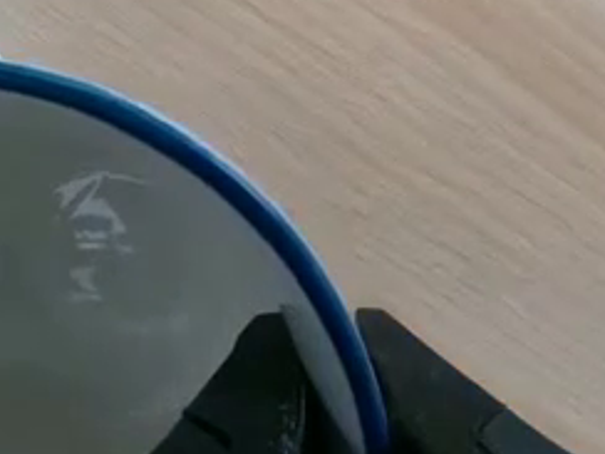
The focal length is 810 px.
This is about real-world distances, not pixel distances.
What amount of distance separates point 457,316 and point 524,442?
0.373ft

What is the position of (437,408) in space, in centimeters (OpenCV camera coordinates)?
(1.3, 1.7, 7.8)

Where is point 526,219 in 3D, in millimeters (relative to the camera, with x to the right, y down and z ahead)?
(50, -2, 185)

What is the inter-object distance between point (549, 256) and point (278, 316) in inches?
4.10

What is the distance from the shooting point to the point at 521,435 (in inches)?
2.93

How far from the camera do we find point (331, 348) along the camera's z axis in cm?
7.7

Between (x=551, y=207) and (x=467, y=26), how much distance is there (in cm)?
4.5

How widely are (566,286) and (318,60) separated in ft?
0.247

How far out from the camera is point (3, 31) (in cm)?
17.6

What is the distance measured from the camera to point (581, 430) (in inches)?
7.37

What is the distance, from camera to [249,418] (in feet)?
0.244

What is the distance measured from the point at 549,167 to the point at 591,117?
0.048 ft

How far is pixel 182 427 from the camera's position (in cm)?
7.2

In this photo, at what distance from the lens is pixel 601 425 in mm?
187

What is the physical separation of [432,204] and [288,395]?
0.110m

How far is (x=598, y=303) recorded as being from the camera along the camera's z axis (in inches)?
7.34

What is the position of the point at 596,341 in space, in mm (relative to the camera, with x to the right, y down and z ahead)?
(66, 26, 187)

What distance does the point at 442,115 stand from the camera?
183mm
